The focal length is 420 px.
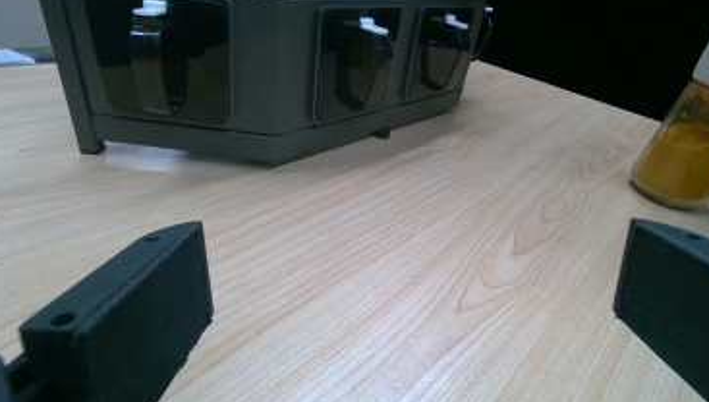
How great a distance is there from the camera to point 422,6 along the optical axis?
0.353 metres

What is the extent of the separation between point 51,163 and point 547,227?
0.363 metres

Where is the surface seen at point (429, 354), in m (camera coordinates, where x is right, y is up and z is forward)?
(0.037, -0.075, 0.201)

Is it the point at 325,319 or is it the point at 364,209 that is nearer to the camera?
the point at 325,319

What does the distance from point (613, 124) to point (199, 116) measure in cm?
50.4

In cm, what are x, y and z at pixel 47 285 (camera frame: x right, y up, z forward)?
(-15.1, -4.1, 20.9)

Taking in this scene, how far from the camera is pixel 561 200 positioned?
346 mm

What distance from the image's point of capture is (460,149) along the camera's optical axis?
407 millimetres

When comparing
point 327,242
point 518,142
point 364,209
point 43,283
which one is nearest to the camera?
point 43,283

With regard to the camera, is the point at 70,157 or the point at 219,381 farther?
the point at 70,157

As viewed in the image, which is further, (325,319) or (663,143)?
(663,143)

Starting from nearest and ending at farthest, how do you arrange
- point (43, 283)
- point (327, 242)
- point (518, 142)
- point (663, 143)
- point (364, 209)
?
1. point (43, 283)
2. point (327, 242)
3. point (364, 209)
4. point (663, 143)
5. point (518, 142)

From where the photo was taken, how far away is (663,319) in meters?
0.081

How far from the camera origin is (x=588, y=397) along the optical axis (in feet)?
0.622

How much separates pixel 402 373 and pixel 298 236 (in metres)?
0.111

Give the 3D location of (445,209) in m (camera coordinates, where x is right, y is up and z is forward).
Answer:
(0.069, -0.007, 0.315)

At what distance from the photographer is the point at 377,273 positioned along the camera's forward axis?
0.806 ft

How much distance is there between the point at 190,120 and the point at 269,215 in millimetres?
92

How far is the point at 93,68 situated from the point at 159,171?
78 millimetres

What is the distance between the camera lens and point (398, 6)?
0.329 metres

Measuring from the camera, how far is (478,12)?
1.349 ft

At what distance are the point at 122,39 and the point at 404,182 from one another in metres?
0.219

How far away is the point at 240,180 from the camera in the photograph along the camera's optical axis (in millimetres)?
314
